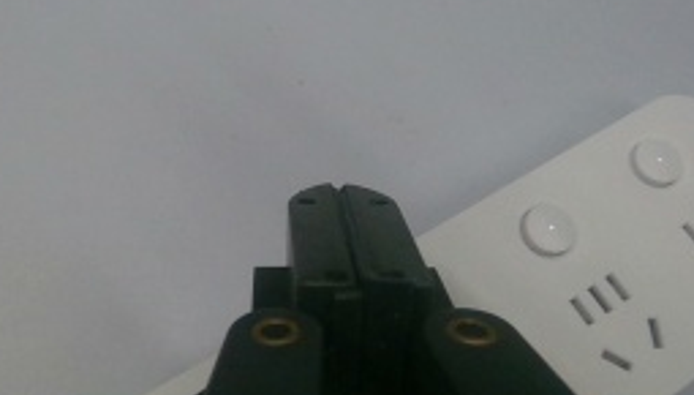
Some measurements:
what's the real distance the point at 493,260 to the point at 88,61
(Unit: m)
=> ~0.150 metres.
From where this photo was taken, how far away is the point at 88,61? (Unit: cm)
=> ~20.1 centimetres.
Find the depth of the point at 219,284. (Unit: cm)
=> ~18.0 centimetres.
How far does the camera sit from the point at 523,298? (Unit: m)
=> ~0.161 metres.
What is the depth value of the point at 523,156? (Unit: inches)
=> ~8.4 inches.
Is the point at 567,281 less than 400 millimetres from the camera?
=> Yes.
